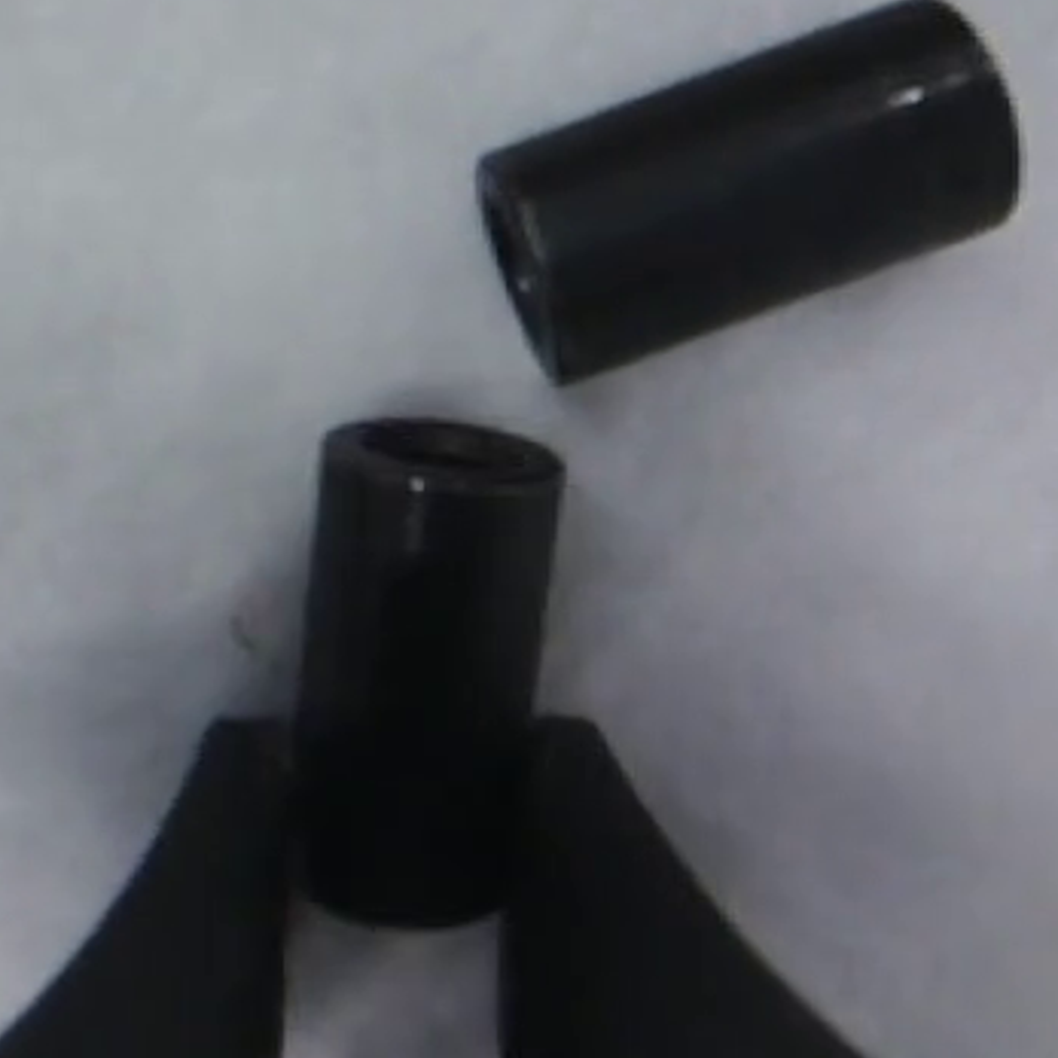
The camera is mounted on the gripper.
The breadth of the black sleeve is about 0.017 m.
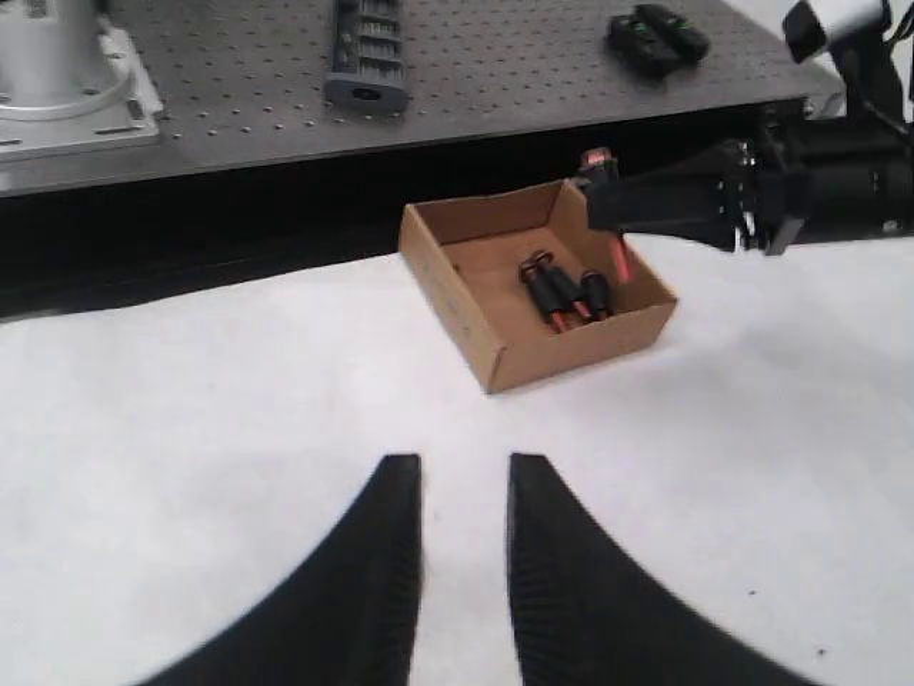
The breadth of the box is about 0.156 m.
